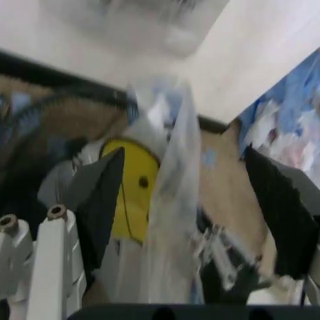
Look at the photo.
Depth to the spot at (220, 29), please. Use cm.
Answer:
Roughly 50.9cm
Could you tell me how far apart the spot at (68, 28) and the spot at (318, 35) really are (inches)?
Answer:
Roughly 26.4in
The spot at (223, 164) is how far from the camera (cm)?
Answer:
Roughly 93.9cm
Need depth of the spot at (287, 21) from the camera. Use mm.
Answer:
Roughly 535mm
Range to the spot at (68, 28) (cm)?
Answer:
Roughly 42.3cm
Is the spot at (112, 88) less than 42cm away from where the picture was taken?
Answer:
No
